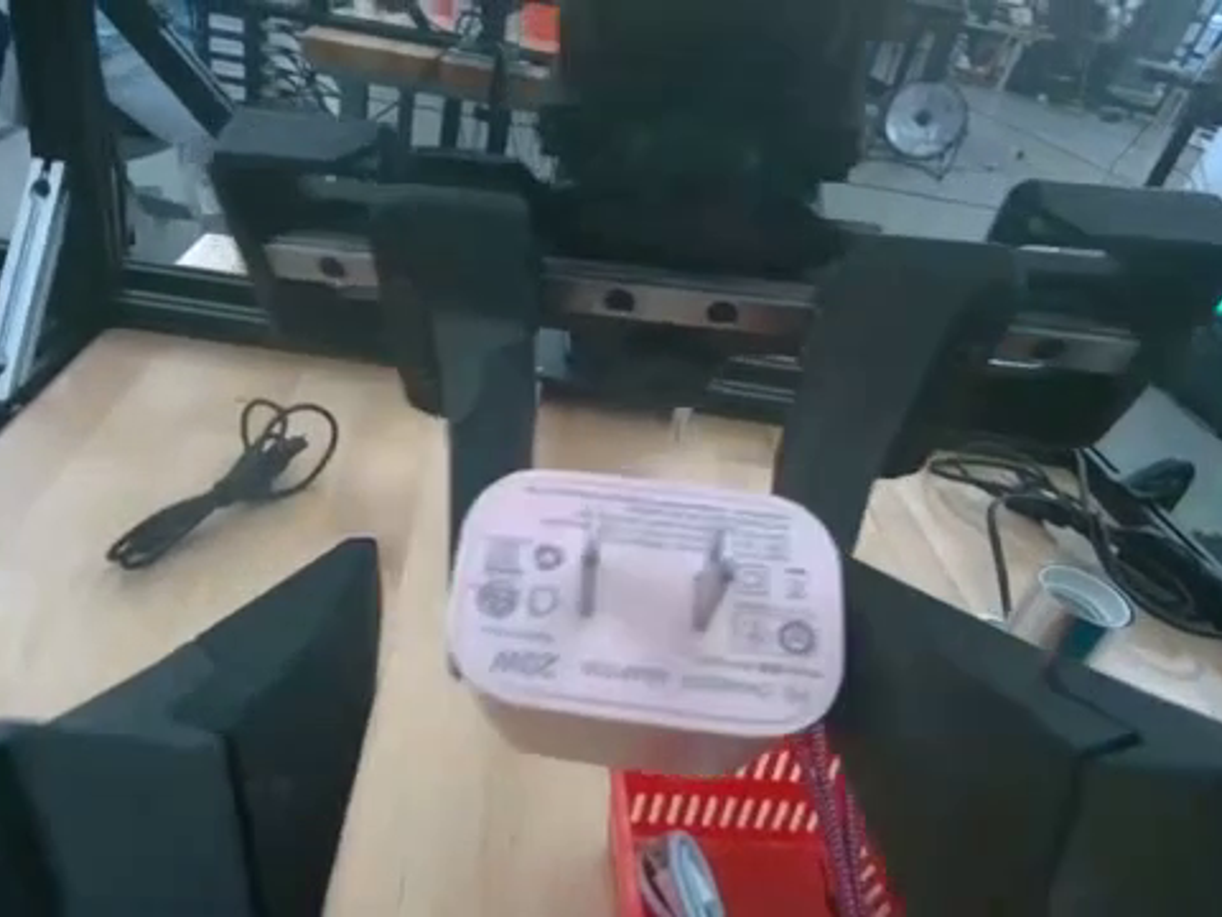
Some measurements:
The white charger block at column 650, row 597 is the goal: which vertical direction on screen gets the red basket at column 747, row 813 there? up
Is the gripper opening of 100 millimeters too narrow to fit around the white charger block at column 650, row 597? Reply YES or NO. NO.
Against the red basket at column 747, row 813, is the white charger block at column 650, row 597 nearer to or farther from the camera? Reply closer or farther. closer
